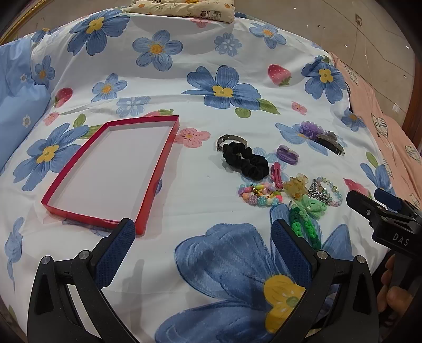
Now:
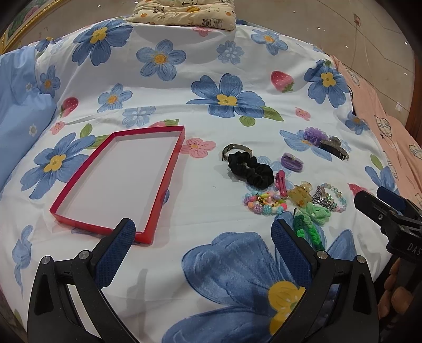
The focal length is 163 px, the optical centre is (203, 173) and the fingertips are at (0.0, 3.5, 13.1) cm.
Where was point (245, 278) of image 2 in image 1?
[240, 271]
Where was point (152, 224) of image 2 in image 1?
[144, 214]
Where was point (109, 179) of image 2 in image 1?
[101, 169]
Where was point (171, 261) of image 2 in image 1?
[164, 253]
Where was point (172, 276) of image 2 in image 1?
[166, 269]
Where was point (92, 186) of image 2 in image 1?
[84, 176]
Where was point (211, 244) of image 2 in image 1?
[204, 236]
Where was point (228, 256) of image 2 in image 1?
[222, 248]
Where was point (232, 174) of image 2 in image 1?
[227, 165]
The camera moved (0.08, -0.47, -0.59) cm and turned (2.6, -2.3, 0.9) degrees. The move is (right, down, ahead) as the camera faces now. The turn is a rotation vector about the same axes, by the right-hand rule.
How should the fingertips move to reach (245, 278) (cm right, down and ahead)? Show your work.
Same point in image 1: (240, 271)
Lens distortion: too large to triangulate
Depth by eye ≈ 14.4 cm
Right of the camera ≈ 4.5 cm
Down from the camera ≈ 11.2 cm
Offset = (right, down, depth) − fingertips = (4.5, 11.2, 14.4) − (0.0, 3.5, 13.1) = (4.5, 7.7, 1.3) cm
Between the fingers? no
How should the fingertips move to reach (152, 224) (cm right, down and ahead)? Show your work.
Same point in image 1: (144, 214)
Lens distortion: small
Corrected for the turn = (144, 214) rotated by (-2.6, 2.3, -0.9) degrees = (151, 222)
Disparity in y = 222 − 224 = -2 px, too small to triangulate
Depth by eye ≈ 19.3 cm
Right of the camera ≈ -6.5 cm
Down from the camera ≈ 6.5 cm
Offset = (right, down, depth) − fingertips = (-6.5, 6.5, 19.3) − (0.0, 3.5, 13.1) = (-6.5, 3.0, 6.2) cm
Between the fingers? no
